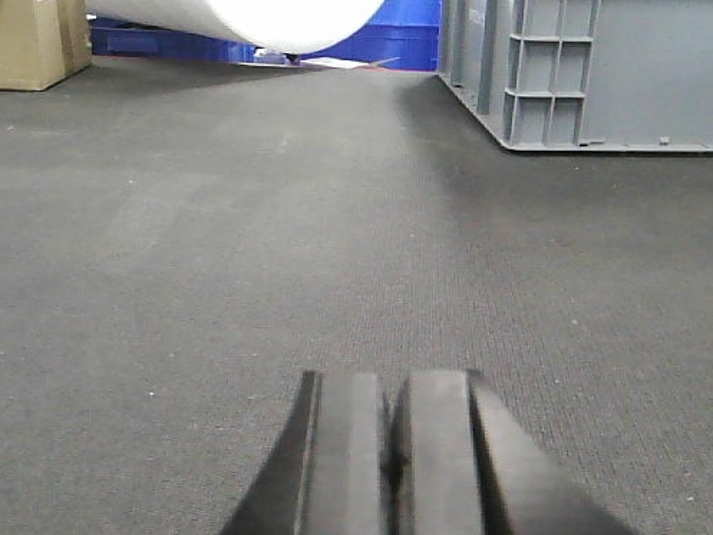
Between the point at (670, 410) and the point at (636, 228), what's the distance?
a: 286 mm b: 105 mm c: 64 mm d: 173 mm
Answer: a
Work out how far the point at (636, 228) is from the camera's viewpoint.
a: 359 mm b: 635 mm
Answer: b
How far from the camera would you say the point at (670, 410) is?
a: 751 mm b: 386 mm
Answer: b
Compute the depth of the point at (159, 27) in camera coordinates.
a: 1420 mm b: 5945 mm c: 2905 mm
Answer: a
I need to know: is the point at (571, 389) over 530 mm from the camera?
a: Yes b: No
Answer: b
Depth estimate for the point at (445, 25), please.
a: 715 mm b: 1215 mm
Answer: b
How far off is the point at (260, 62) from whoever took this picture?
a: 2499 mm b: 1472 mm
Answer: b
